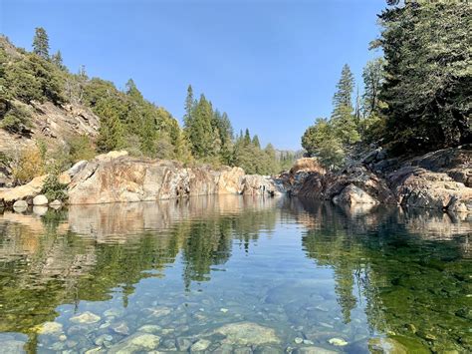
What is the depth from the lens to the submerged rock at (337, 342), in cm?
642.2
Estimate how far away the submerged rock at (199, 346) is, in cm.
632.4
